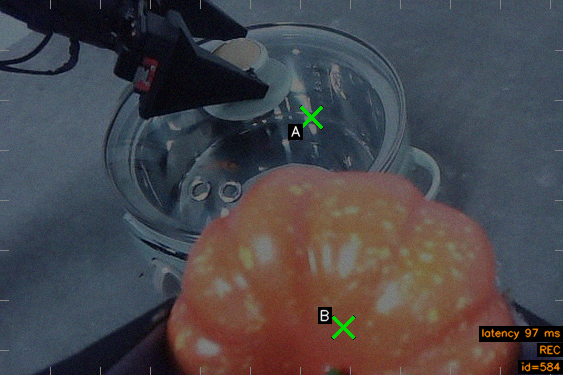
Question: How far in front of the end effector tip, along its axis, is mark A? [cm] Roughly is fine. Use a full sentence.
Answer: The forward offset of mark A from the gripper's fingertips along the tool axis is 38 cm.

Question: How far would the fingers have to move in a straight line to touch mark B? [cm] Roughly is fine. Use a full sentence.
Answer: The straight-line distance between the gripper tips and mark B is 4 cm.

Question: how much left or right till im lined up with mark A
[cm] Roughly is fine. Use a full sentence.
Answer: Measured sideways from the fingers, the position of mark A is 3 cm to the left.

